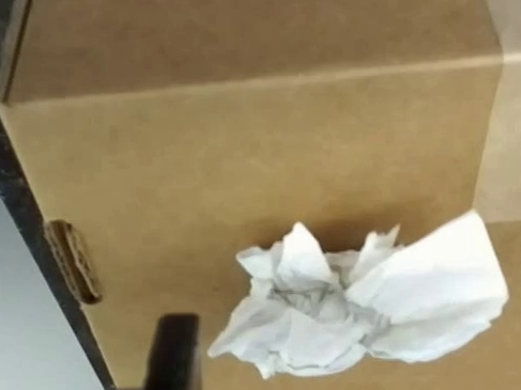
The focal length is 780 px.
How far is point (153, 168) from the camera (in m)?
0.204
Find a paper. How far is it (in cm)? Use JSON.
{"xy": [383, 301], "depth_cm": 20.5}
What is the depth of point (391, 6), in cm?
19.8
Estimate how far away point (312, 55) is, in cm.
18.9
